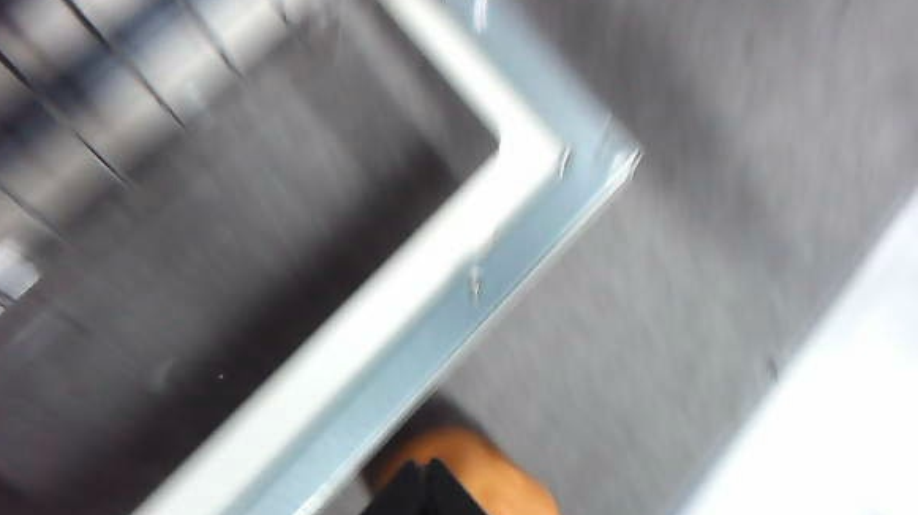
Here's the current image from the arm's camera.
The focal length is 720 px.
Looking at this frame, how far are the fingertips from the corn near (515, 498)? around 166 millimetres
